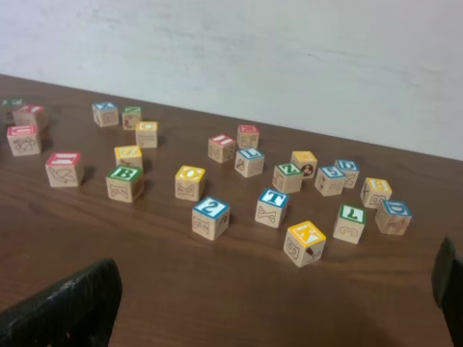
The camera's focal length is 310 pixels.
### Consider two statements: the cube at pixel [271, 207] is to the right of the yellow block at pixel [190, 173], and the cube at pixel [271, 207] is to the left of the yellow block at pixel [190, 173]. Which statement fails, the first claim or the second claim?
the second claim

### Which way in the image should the cube at pixel [271, 207] be dragged so it ends up nearer the yellow block at pixel [190, 173], left or right?
left

